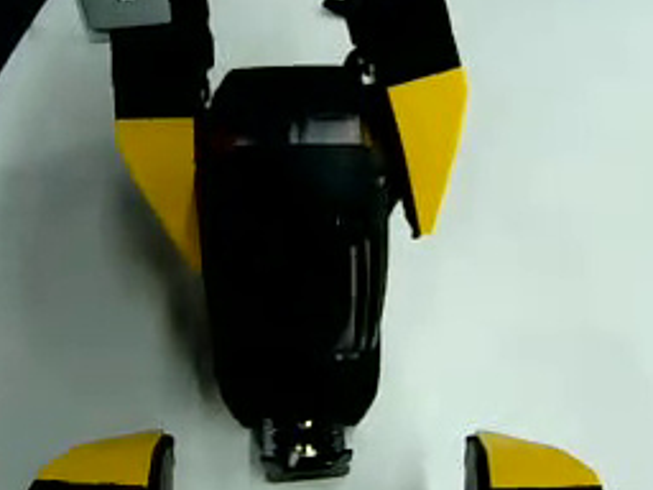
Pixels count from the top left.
Distance from camera: which is greater, the spot at pixel column 82, row 225 or the spot at pixel column 391, row 139? Answer: The spot at pixel column 82, row 225.
Which is farther away in this picture, the spot at pixel column 396, row 452 or the spot at pixel column 77, row 223? Answer: The spot at pixel column 77, row 223.
I want to know how far the spot at pixel column 31, row 312 is from the camera. [inches] A rough figure will do. Answer: About 7 inches.
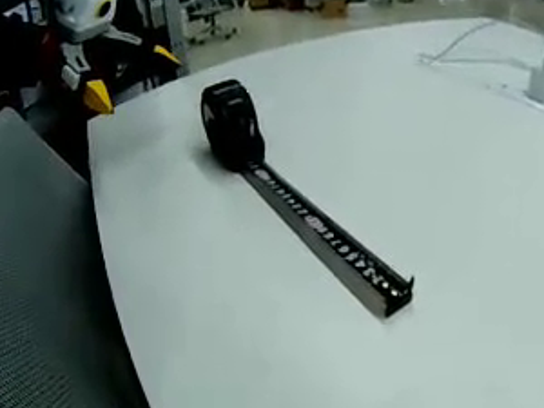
Distance from camera: which is greater, the spot at pixel column 358, row 214 or the spot at pixel column 205, row 144? Answer: The spot at pixel column 205, row 144.
Which is farther away in this picture, the spot at pixel column 492, row 403 or the spot at pixel column 207, row 392? Answer: The spot at pixel column 207, row 392.
I want to know how far the spot at pixel column 405, row 8 is from the camera. [inches] A rough figure will do. Answer: About 150 inches.
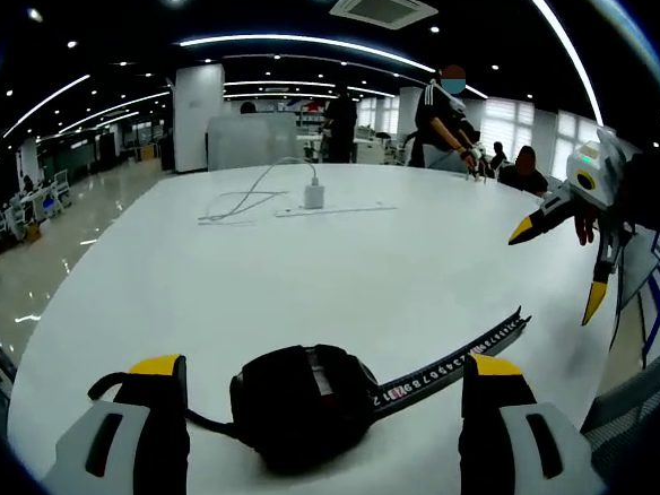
Distance from camera: which is greater, the spot at pixel column 320, row 55 or the spot at pixel column 364, row 88? Answer: The spot at pixel column 364, row 88.
Which is farther away in this picture, the spot at pixel column 512, row 371 or the spot at pixel column 355, row 227? Answer: The spot at pixel column 355, row 227.
I want to know how far the spot at pixel column 288, row 317 is from the camera. [inches] A rough figure will do. Answer: About 10 inches.
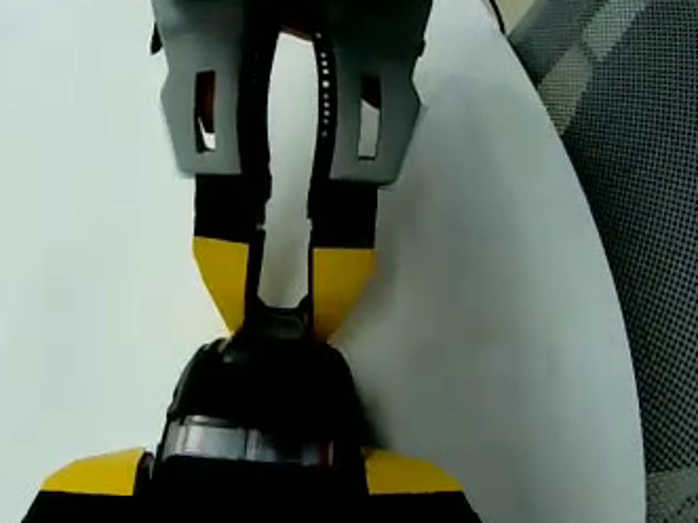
Distance from camera: which is greater, the spot at pixel column 612, row 412 or the spot at pixel column 534, row 144? Answer: The spot at pixel column 534, row 144.
Which is farther away in this picture, the spot at pixel column 203, row 173 or the spot at pixel column 486, row 287? Answer: The spot at pixel column 486, row 287.
I want to know how far the spot at pixel column 9, row 100 is from the camera. [inches] A rough figure will do. Answer: About 10 inches.
